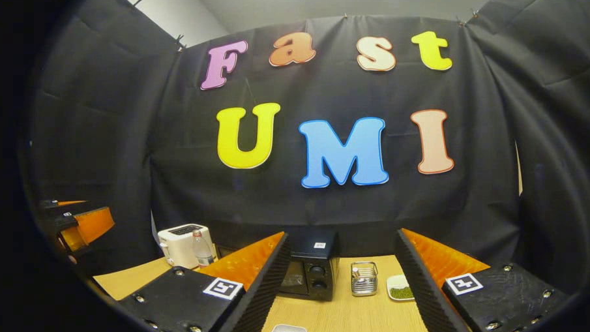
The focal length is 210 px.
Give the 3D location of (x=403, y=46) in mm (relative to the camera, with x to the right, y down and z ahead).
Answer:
(535, -708, 819)

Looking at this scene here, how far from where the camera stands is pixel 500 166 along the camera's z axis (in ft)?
1.991

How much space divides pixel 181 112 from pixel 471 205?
154.8 cm

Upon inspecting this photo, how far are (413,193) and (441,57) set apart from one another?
829 mm

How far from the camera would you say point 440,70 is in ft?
2.471

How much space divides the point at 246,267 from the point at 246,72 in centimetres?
113.2

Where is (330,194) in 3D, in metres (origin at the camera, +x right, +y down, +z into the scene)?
(0.142, 0.130, 0.835)

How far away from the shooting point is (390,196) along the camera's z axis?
2.518 feet

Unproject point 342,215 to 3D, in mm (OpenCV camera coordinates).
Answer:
(185, 230, 813)

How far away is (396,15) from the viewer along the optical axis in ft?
2.824

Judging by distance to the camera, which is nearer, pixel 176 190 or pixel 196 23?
pixel 176 190

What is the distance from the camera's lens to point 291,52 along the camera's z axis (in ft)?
3.193

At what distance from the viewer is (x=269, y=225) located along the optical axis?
896 mm

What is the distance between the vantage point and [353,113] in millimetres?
843

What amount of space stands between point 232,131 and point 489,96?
130.4 cm

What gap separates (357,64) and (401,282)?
1.033m

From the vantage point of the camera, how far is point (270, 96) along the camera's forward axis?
957 millimetres

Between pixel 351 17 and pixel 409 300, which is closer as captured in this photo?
pixel 409 300

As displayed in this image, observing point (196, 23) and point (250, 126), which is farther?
point (196, 23)

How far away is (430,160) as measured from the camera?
73.3cm

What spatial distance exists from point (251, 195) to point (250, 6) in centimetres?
217.4

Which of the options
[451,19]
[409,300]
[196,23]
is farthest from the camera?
[196,23]

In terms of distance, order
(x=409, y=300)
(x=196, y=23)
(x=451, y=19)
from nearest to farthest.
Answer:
1. (x=409, y=300)
2. (x=451, y=19)
3. (x=196, y=23)
